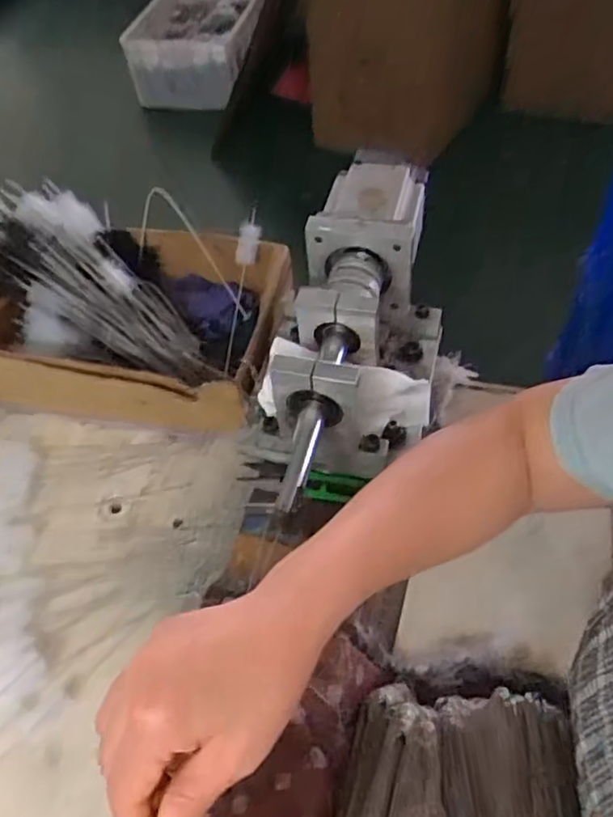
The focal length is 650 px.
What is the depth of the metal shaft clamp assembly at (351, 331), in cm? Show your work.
Edges: (383, 154), (340, 477)
Physical span ≈ 25.6 cm
Span in the image = sqrt((383 - 340)^2 + (477 - 154)^2) = 326 px
Depth = focal length * physical span / span in the image = 650 * 25.6 / 326 = 51.0 cm
